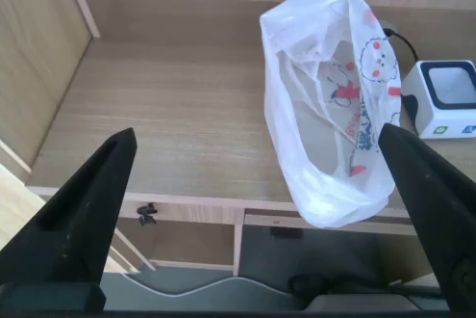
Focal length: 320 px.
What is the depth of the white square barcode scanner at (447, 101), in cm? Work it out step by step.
Physical size ≈ 12.1 cm
Opposite edges: (447, 61), (447, 138)
Size in pixels = 138 - 61 = 77 px
Depth = focal length × physical size / size in pixels = 320 × 12.1 / 77 = 50.3 cm
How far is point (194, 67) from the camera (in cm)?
58.7
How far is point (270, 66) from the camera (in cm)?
43.8
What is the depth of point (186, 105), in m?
0.538
